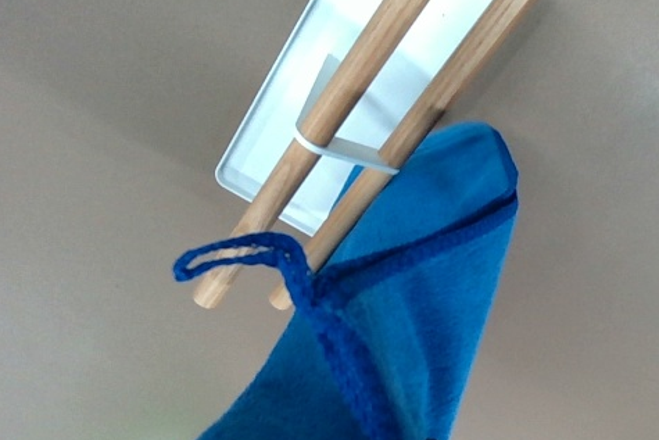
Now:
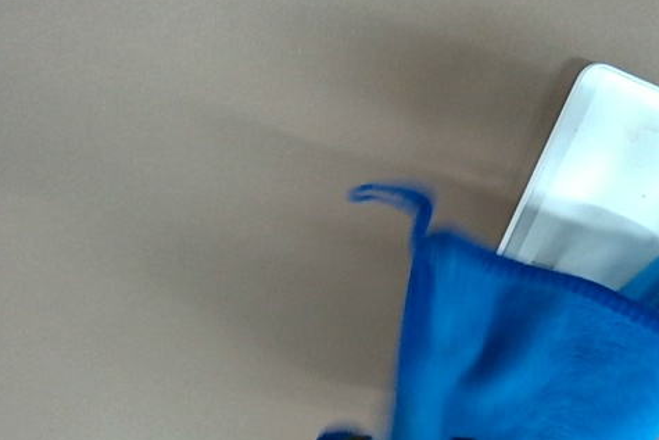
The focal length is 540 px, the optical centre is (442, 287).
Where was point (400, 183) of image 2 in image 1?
out of view
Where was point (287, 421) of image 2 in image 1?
[64, 161]
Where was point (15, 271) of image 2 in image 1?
out of view
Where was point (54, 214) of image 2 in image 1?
out of view
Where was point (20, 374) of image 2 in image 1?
out of view
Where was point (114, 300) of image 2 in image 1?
out of view
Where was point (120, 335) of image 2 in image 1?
out of view
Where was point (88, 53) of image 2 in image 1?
out of view
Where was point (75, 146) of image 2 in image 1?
out of view
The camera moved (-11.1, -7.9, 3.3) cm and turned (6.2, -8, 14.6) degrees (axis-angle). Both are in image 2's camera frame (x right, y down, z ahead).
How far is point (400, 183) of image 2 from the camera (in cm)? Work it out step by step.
In image 1: out of view, so can't triangulate
Estimated depth ~ 30.8 cm
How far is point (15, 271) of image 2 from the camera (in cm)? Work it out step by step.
In image 1: out of view, so can't triangulate
Estimated depth ~ 31.1 cm
